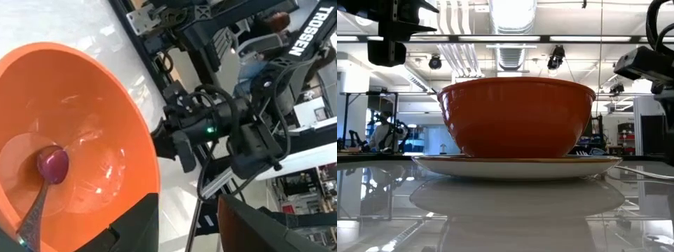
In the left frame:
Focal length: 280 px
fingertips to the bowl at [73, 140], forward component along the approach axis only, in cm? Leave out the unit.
22.9

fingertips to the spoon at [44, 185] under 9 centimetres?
No

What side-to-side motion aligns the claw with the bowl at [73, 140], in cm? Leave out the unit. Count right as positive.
-12.3

